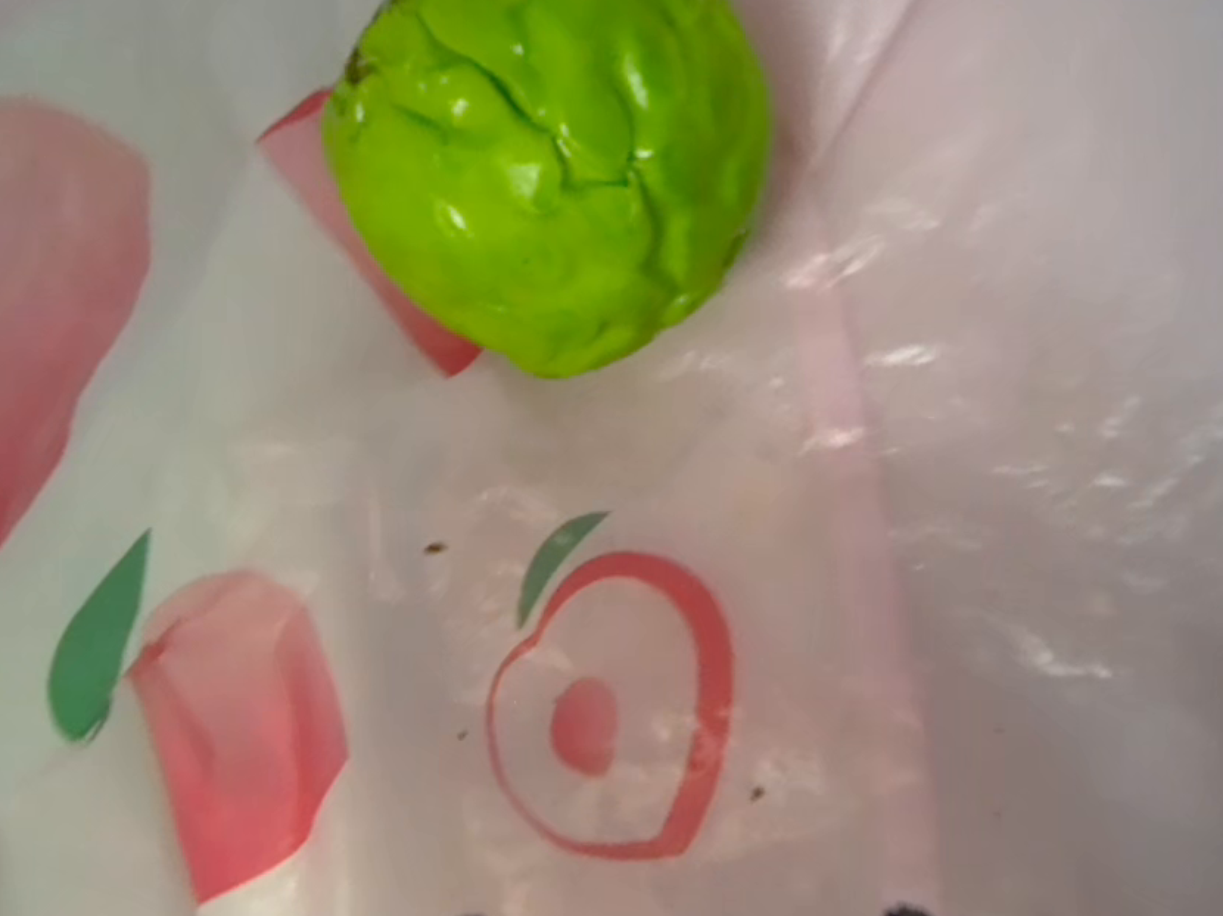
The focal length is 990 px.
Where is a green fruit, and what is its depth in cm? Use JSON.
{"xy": [548, 109], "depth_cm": 15.4}
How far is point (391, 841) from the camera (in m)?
0.20
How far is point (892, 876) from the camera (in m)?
0.17
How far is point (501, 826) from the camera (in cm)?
19.1
